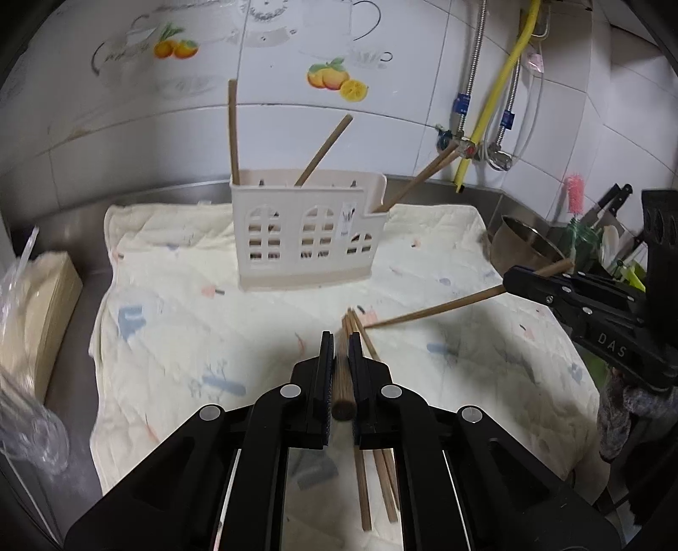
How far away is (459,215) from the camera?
53.4 centimetres

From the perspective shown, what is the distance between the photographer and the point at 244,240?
282mm

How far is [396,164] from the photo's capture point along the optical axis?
447 millimetres

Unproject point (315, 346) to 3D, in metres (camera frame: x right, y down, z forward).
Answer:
(-0.029, 0.079, 0.280)

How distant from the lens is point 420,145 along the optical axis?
43.7 cm

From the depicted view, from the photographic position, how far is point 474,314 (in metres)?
0.36

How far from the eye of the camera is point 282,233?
28.8cm

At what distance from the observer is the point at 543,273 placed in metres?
0.15

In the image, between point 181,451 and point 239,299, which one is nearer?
point 181,451

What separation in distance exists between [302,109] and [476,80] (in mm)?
362

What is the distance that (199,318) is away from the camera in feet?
0.90

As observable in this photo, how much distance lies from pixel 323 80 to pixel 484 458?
16.66 inches

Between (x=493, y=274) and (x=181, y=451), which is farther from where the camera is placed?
(x=493, y=274)

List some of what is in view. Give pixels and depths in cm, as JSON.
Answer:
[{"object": "loose chopsticks", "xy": [383, 478], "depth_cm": 17.0}, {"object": "quilted mat", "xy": [170, 322], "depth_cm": 25.7}, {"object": "single brown chopstick", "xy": [342, 394], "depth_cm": 8.3}, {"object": "cream utensil holder", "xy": [305, 237], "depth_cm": 30.1}]

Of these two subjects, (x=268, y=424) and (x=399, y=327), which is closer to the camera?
(x=268, y=424)

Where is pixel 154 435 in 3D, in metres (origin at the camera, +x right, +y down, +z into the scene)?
(-0.171, 0.146, 0.157)

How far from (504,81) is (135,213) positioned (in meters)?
0.66

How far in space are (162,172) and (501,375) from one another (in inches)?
21.45
